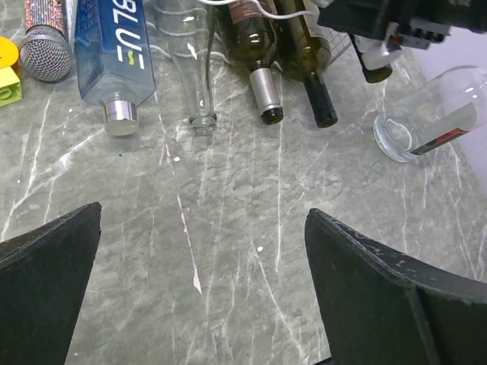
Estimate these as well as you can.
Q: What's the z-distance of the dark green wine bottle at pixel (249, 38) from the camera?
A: roughly 0.452 meters
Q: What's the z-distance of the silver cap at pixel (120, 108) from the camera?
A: roughly 0.342 meters
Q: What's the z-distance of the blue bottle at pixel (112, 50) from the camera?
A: roughly 0.339 meters
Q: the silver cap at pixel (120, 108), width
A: roughly 0.030 meters
